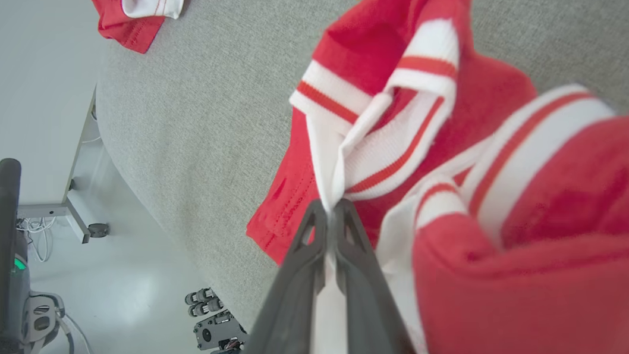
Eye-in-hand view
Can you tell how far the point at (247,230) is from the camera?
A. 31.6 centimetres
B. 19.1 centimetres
B. 19.1 centimetres
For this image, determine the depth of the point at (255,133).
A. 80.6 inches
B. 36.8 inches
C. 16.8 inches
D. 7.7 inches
D. 7.7 inches
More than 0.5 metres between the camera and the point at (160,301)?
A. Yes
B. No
A. Yes
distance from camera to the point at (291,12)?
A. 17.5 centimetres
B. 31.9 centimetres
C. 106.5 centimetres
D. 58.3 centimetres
A. 17.5 centimetres
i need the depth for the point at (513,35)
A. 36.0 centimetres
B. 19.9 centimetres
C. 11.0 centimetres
C. 11.0 centimetres
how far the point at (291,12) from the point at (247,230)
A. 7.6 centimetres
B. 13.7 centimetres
B. 13.7 centimetres
